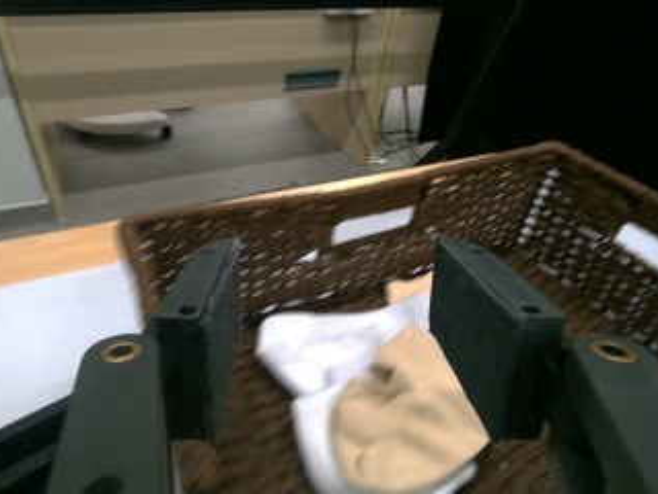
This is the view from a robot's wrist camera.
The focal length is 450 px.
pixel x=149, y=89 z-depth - 1320 mm
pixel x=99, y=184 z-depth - 1589 mm
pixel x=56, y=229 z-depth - 1359 mm
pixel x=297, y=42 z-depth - 1445 mm
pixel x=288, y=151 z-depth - 1941 mm
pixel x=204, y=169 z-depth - 1746 mm
